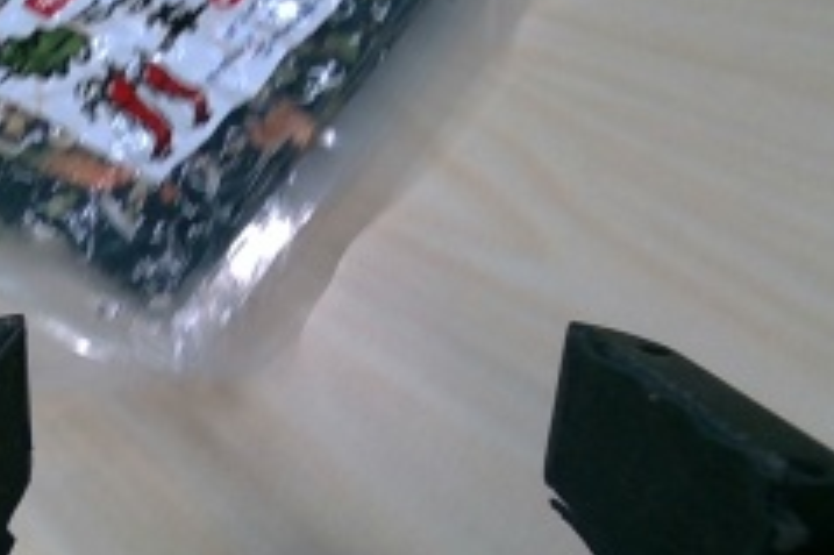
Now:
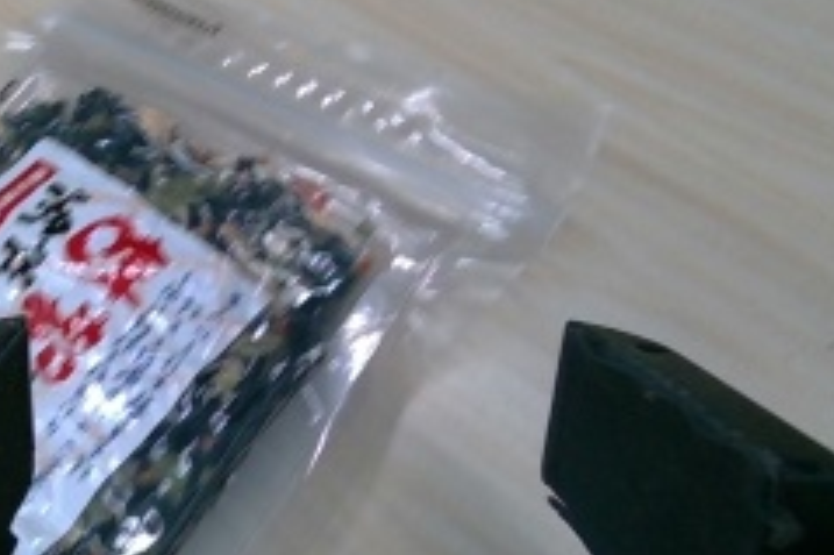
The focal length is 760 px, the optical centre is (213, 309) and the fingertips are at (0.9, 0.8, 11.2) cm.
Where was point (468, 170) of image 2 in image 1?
out of view
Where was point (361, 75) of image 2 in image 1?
out of view
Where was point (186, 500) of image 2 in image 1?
[359, 57]
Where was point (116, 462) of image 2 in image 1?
[295, 43]
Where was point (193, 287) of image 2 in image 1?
out of view
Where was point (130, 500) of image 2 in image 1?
[310, 64]
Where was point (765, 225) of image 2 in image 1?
out of view
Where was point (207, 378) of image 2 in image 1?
out of view
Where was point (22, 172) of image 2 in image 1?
out of view
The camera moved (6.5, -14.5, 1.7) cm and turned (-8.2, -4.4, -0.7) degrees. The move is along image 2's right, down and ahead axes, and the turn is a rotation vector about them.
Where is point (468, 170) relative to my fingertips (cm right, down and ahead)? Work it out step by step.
Match in image 1: out of view, so can't triangulate
Depth: about 21.4 cm
Right of the camera = (x - centre x) * depth / focal length = (468 - 213) * 21.4 / 760 = 7.2 cm
Down from the camera = (y - centre y) * depth / focal length = (170 - 309) * 21.4 / 760 = -3.9 cm
From the fingertips = (right, down, depth) - fingertips = (7.2, -3.9, 21.4) - (0.9, 0.8, 11.2) = (6.3, -4.7, 10.2) cm
Between the fingers? no
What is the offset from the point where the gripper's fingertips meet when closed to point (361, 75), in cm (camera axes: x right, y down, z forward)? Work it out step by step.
Match in image 1: out of view, so can't triangulate
Depth: about 23.8 cm
Right of the camera = (x - centre x) * depth / focal length = (361 - 213) * 23.8 / 760 = 4.6 cm
Down from the camera = (y - centre y) * depth / focal length = (75 - 309) * 23.8 / 760 = -7.3 cm
From the fingertips = (right, down, depth) - fingertips = (4.6, -7.3, 23.8) - (0.9, 0.8, 11.2) = (3.7, -8.1, 12.6) cm
Between the fingers? no
